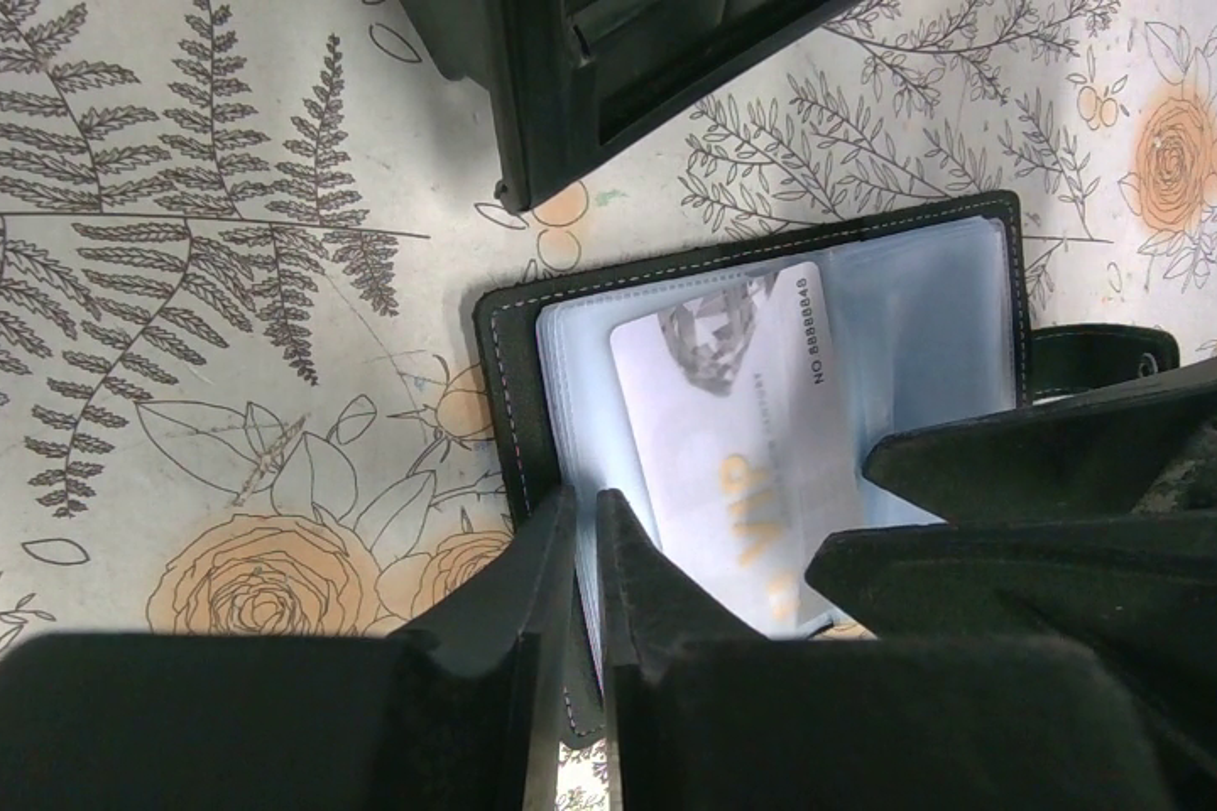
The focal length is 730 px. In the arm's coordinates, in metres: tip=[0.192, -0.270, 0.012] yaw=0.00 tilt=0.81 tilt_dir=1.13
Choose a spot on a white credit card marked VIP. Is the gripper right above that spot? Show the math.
White credit card marked VIP: pixel (725, 362)
Where the gripper would land: (567, 492)
Error right in the picture ≈ 0.035 m
Error up in the picture ≈ 0.028 m
Picture right, in the arm's axes = (cos(yaw), sin(yaw)) = (cos(0.00), sin(0.00)) = (1.000, 0.000)
Picture up, in the arm's axes = (-sin(yaw), cos(yaw)) = (0.000, 1.000)
Move = error right · picture right + error up · picture up = 0.035 · (1.000, 0.000) + 0.028 · (0.000, 1.000) = (0.035, 0.028) m
New position = tip + move = (0.192, -0.270) + (0.035, 0.028) = (0.227, -0.242) m
Length of the move = √(0.035² + 0.028²) = 0.045 m
Lined up (within 0.02 m)? 0.045 ≥ 0.02, so no
